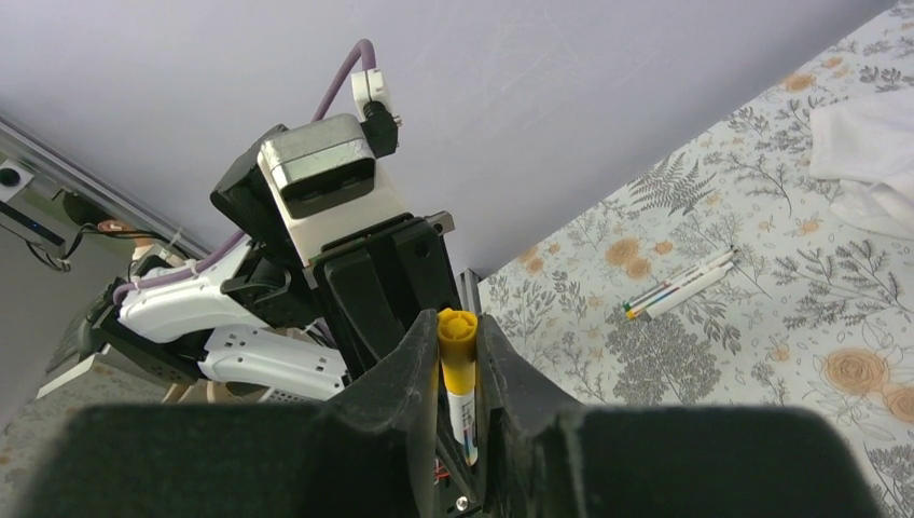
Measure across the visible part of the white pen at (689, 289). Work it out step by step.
Actual span ≈ 10.1 cm
Opposite edges: (647, 315), (732, 264)
Span in the image = √((732 − 647)² + (315 − 264)²) = 99 px
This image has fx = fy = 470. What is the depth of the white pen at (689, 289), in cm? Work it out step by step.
Depth = focal length × actual span / span in the image = 470 × 10.1 / 99 = 47.9 cm
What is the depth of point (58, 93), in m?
0.594
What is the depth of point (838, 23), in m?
0.610
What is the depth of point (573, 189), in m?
0.738
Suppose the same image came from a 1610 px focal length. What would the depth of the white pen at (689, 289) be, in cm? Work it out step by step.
Depth = focal length × actual span / span in the image = 1610 × 10.1 / 99 = 164.3 cm
